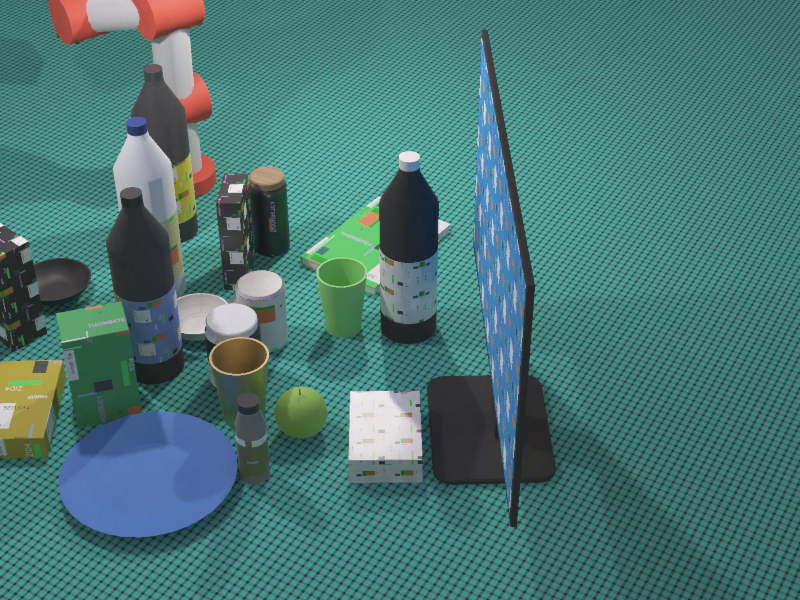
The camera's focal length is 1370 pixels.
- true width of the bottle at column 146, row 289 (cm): 9
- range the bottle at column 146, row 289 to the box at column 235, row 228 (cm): 26
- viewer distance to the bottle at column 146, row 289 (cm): 193
